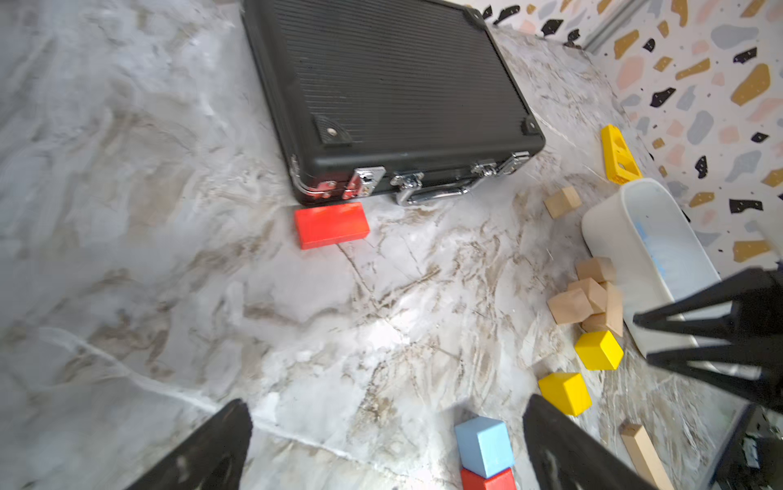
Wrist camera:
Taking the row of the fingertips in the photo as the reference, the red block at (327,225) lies above it.
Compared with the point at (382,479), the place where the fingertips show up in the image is higher.
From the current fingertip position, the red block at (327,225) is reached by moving 5.1 centimetres left, 0.3 centimetres up and 15.6 centimetres forward.
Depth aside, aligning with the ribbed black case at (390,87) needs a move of 0.3 centimetres right and 10.2 centimetres up.
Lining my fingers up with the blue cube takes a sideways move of 7.4 centimetres right.
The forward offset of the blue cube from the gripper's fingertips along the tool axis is 6.9 centimetres.
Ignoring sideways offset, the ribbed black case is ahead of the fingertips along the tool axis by 22.3 centimetres.
